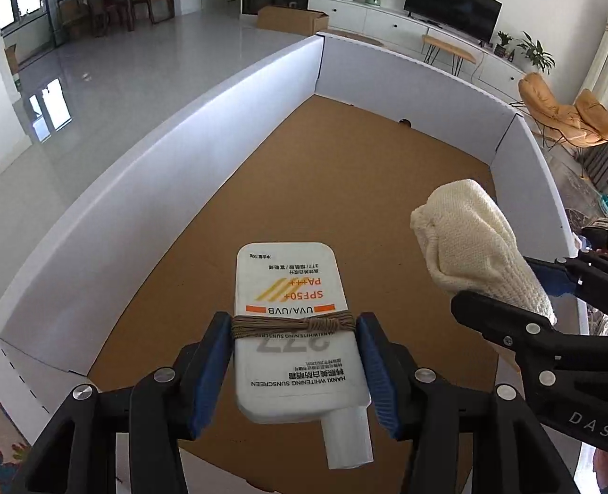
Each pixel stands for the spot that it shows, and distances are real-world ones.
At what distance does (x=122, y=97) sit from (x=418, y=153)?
2022 mm

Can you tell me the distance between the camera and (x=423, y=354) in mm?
195

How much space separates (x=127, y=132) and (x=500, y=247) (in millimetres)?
1714

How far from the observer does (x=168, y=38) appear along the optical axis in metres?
2.193

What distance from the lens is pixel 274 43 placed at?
207.1 cm

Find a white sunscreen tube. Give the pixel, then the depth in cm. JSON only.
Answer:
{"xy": [298, 374], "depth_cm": 9.2}

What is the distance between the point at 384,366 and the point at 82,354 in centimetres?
18.7

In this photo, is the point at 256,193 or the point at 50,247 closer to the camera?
the point at 50,247

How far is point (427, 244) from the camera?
12.5 centimetres

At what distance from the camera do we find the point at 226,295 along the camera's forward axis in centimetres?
20.3

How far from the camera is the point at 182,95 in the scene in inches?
59.85

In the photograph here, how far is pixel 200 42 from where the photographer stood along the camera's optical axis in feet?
6.821

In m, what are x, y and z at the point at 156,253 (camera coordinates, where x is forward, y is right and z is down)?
(0.199, -0.111, 0.005)

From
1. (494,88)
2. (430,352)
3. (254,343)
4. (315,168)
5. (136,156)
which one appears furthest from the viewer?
(494,88)

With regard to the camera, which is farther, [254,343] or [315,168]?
[315,168]

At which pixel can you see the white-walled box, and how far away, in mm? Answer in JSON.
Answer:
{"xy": [148, 182], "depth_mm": 159}

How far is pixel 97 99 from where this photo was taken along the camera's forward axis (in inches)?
58.92

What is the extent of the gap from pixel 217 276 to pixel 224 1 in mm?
4713

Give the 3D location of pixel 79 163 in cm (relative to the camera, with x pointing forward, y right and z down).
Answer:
(114.3, -117.5, -43.8)
